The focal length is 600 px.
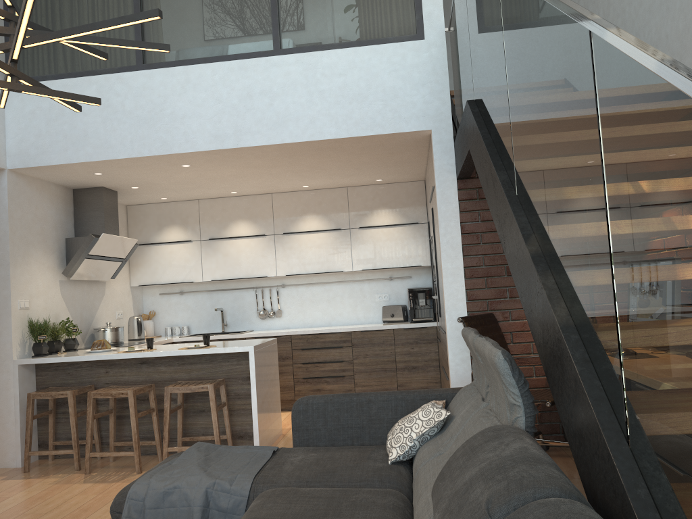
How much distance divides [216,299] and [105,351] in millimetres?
2140

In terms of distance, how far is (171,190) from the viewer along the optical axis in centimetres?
627

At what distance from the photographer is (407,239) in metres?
6.60

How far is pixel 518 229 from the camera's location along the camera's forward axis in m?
2.16

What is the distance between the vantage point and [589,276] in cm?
150

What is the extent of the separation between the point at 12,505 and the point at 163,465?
1.68 m

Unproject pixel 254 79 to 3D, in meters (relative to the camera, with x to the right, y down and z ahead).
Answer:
(-0.72, -1.42, 4.71)

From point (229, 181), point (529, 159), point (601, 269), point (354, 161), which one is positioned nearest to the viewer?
point (601, 269)

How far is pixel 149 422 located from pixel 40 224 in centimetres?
201

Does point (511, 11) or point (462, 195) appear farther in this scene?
point (462, 195)

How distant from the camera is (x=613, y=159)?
1269 mm

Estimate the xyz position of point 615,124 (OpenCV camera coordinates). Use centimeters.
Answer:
(56, -28, 124)

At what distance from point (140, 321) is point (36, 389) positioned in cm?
159

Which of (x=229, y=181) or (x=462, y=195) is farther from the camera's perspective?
(x=229, y=181)

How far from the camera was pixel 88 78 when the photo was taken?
4.86 metres

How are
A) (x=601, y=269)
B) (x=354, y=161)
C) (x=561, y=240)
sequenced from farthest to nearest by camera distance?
(x=354, y=161) → (x=561, y=240) → (x=601, y=269)

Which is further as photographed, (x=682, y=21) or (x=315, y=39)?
(x=315, y=39)

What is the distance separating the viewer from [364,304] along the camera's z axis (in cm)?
693

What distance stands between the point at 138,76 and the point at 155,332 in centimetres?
339

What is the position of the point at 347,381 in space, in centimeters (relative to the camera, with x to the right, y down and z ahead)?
(1, 129, 632)

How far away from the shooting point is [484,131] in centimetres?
302

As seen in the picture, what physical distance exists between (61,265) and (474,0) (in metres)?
4.34

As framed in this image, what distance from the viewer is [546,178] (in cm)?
187
